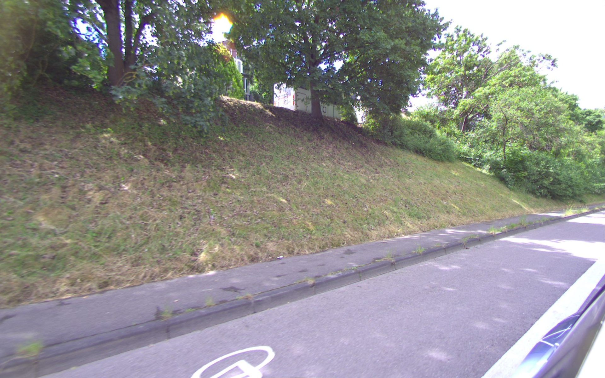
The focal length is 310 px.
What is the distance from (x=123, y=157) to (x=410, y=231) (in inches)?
305

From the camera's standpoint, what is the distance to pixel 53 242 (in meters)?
4.36

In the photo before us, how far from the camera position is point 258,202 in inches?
294

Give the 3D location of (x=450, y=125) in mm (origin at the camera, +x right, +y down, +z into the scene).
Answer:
(13062, -4983, 26869)

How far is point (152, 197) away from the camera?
631cm

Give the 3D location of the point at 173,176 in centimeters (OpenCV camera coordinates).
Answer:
(-294, -20, 737)

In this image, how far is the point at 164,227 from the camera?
18.1 ft

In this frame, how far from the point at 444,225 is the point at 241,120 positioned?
8.60 m

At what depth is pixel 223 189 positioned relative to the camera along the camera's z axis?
7.53 m

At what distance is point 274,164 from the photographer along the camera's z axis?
399 inches

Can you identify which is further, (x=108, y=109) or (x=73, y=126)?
(x=108, y=109)

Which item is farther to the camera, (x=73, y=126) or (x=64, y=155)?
(x=73, y=126)

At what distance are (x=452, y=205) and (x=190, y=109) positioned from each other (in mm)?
9910

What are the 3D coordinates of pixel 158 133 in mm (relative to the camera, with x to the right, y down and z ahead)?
(-4149, -1470, 9238)

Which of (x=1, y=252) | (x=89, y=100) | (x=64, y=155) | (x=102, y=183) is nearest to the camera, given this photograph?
(x=1, y=252)

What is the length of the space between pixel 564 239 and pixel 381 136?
1174 centimetres

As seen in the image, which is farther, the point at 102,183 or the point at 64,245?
the point at 102,183

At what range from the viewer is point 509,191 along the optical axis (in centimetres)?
1795

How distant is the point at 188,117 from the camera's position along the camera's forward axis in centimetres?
721

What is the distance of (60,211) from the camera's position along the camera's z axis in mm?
5138

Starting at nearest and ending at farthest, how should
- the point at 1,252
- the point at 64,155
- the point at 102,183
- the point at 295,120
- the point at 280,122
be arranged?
the point at 1,252, the point at 102,183, the point at 64,155, the point at 280,122, the point at 295,120

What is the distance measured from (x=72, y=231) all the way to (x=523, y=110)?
25.6 meters

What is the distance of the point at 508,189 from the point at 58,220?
21164 mm
